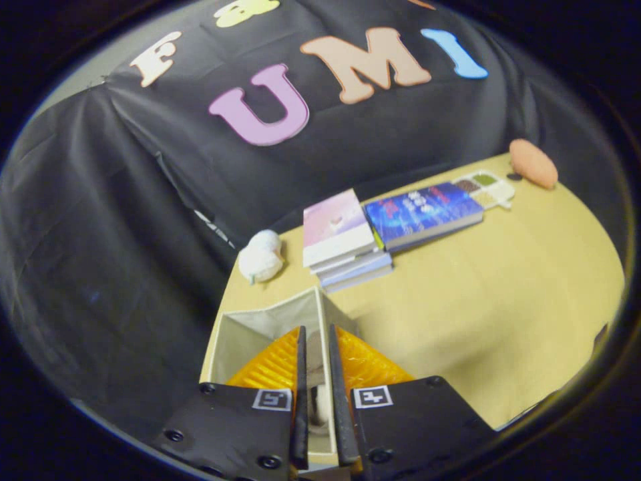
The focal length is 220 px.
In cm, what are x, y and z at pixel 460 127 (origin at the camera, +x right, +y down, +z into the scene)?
(51.5, -48.5, 57.8)

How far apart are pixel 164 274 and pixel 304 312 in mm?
589

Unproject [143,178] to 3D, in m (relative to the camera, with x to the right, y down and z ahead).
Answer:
(-0.672, -0.285, 0.603)

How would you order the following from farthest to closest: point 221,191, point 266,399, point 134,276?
point 221,191 → point 134,276 → point 266,399

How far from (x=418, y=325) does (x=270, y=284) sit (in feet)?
1.33

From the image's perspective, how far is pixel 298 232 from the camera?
0.72m

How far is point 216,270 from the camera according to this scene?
2.671 ft

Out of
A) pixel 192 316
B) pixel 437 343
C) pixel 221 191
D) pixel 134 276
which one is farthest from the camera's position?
pixel 221 191

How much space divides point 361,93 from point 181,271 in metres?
0.94

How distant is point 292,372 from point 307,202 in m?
0.81

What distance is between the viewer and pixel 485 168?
22.15 inches

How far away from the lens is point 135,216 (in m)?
0.57

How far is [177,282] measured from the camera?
64.4 centimetres

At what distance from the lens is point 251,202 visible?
841mm

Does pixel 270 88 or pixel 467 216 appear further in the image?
pixel 270 88

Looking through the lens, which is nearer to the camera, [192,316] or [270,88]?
[270,88]

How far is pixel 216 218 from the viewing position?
0.87 metres

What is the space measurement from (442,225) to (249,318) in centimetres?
43.6

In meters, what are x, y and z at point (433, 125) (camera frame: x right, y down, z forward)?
(0.402, -0.471, 0.601)

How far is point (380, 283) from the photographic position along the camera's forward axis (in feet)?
1.45

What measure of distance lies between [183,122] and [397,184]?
34.49 inches

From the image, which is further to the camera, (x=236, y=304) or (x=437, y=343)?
(x=236, y=304)

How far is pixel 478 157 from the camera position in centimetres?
65.1
